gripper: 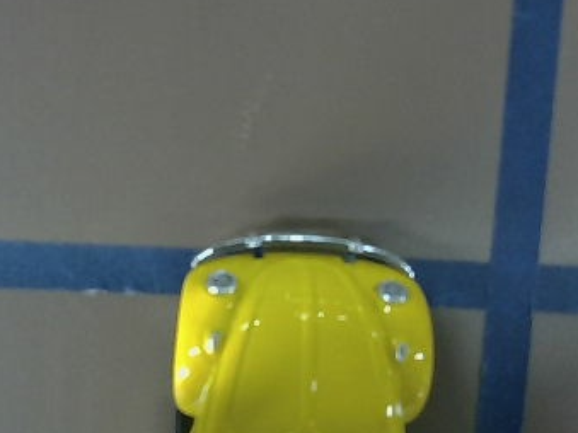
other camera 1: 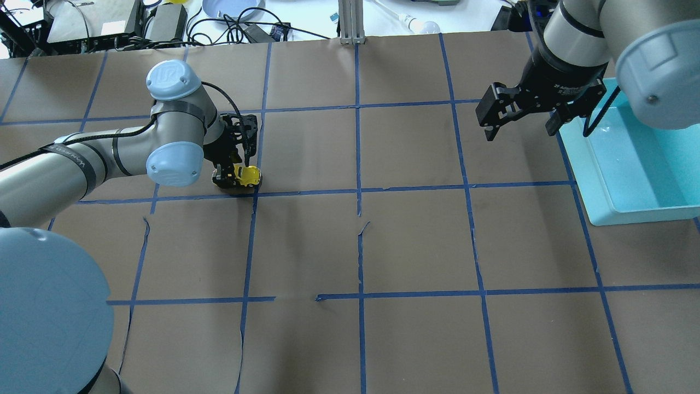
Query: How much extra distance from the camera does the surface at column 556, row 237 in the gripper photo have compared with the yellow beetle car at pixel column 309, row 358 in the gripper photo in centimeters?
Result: About 3.3 centimeters
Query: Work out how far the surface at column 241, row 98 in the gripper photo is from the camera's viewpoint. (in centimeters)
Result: About 15.7 centimeters
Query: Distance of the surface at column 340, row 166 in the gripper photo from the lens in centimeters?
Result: About 16.1 centimeters
